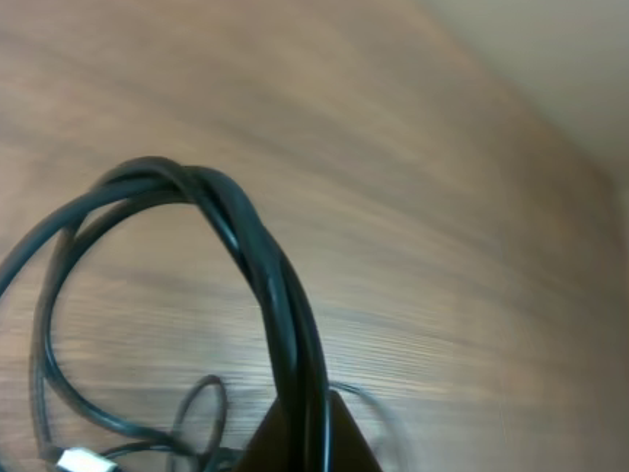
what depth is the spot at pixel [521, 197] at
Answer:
Approximately 57.7 cm.
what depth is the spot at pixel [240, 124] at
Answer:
Approximately 30.7 cm.
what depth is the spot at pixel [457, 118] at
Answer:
Approximately 50.1 cm.
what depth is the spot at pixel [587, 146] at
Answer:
Approximately 75.1 cm.
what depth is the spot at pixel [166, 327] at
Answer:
Approximately 25.1 cm.
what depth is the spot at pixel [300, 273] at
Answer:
Approximately 32.0 cm.
